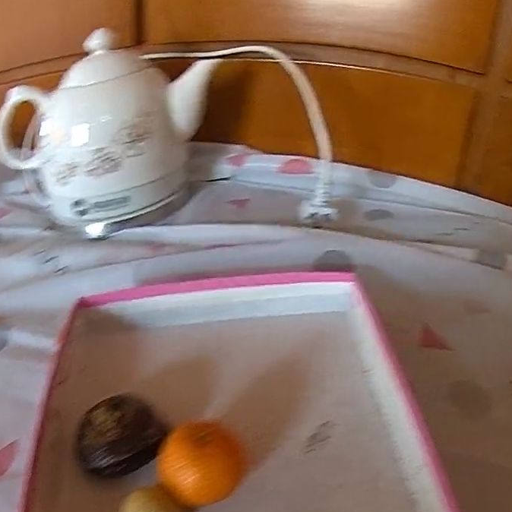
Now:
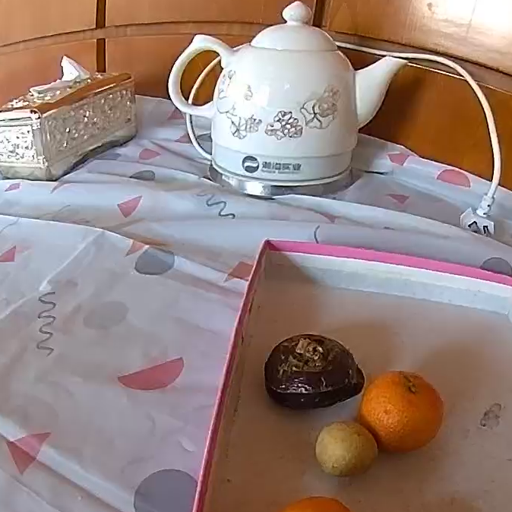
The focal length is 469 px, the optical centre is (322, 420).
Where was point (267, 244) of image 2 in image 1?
[81, 302]
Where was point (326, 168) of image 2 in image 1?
[155, 192]
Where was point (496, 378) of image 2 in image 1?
[327, 392]
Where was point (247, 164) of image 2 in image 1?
[77, 209]
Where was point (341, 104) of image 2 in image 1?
[158, 124]
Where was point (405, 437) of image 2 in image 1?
[202, 492]
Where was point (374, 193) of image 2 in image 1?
[213, 203]
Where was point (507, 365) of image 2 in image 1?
[342, 372]
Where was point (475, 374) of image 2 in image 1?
[303, 392]
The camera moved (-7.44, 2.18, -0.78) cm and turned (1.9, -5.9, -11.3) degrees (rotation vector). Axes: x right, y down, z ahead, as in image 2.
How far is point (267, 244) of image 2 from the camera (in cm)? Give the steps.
Same point in image 1: (81, 302)
Lens distortion: too large to triangulate
Depth: about 29.0 cm
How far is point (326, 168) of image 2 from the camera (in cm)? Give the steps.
Same point in image 1: (155, 192)
Lens distortion: too large to triangulate
Depth: about 40.4 cm
